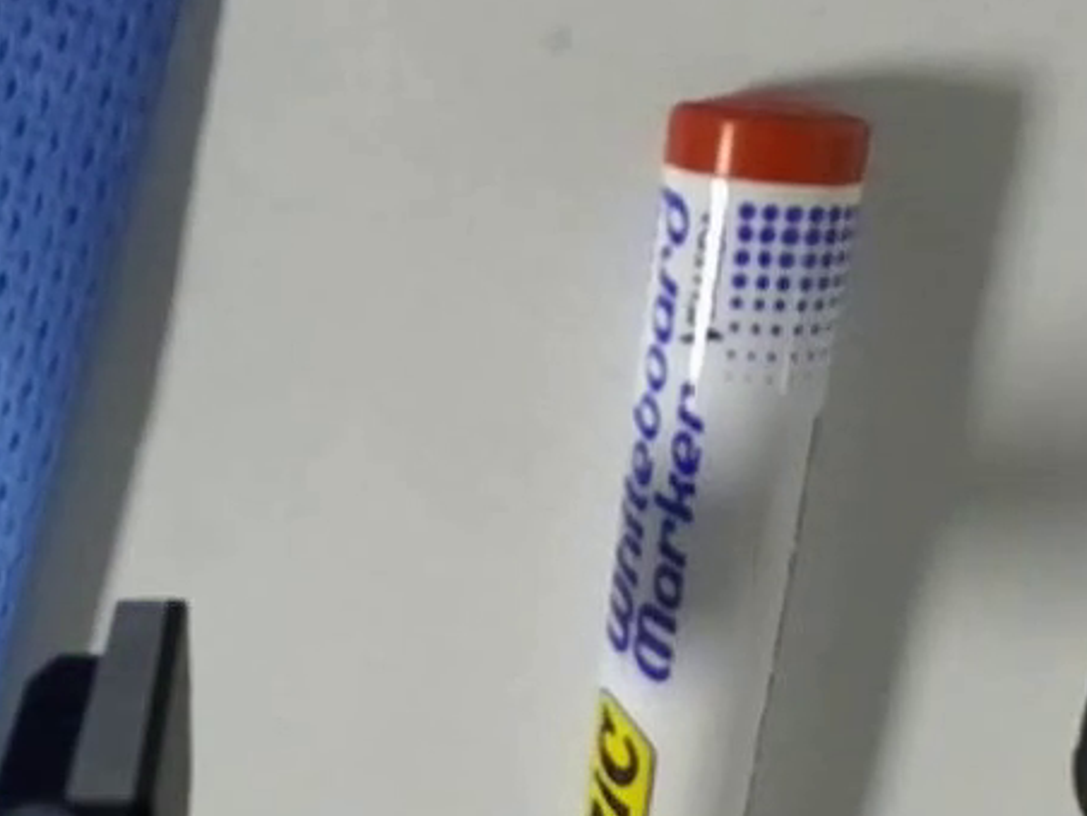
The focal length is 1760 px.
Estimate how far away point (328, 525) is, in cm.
21.1
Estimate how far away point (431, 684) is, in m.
0.215
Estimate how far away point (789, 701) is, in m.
0.209
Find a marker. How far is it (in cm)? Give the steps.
Position in the image: (763, 164)
Endpoints: (614, 562), (784, 593)
Size in the image = √((784 - 614)² + (593 - 562)²) = 173 px
Actual size ≈ 1.8 cm
Depth = focal length × actual size / size in the image = 1760 × 1.8 / 173 = 18.3 cm
